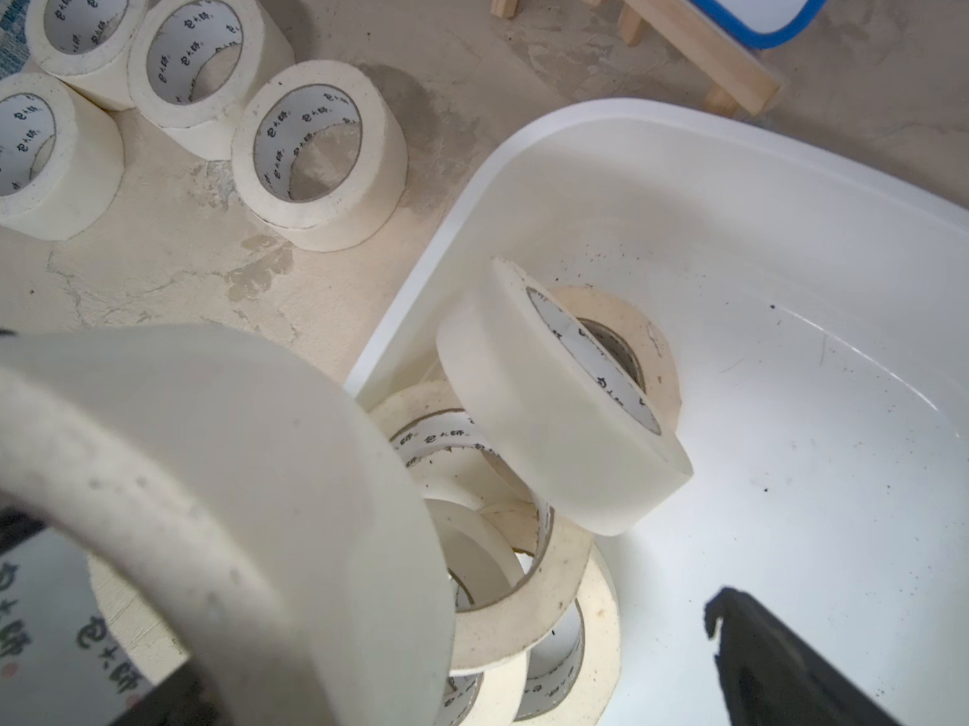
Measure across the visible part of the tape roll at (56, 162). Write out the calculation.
Real span ≈ 11.3 cm
Opposite edges: (11, 227), (68, 86)
Apparent span = √((68 - 11)² + (227 - 86)²) = 152 px
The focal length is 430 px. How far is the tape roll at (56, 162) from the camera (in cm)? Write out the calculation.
Distance from the camera = focal length · real span / apparent span = 430 · 11.3 / 152 = 32.0 cm
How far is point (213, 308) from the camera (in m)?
0.337
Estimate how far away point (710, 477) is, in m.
0.261
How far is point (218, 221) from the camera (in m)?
0.346
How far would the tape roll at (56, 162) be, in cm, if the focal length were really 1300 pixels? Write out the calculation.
Distance from the camera = focal length · real span / apparent span = 1300 · 11.3 / 152 = 96.6 cm
